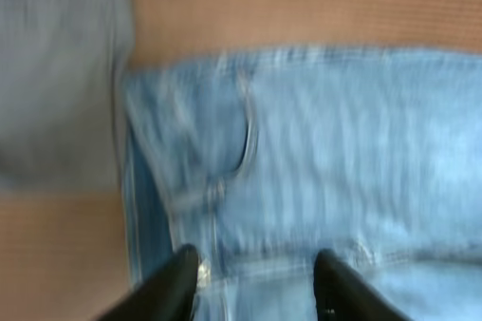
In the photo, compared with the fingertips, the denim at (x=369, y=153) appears higher.
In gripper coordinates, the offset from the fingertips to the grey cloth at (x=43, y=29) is 7.0 inches to the left, 2.0 inches up and 7.8 inches forward.
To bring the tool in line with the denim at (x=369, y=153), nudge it right.
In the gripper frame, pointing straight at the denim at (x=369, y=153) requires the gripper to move down.
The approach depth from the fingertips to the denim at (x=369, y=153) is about 8.4 inches.
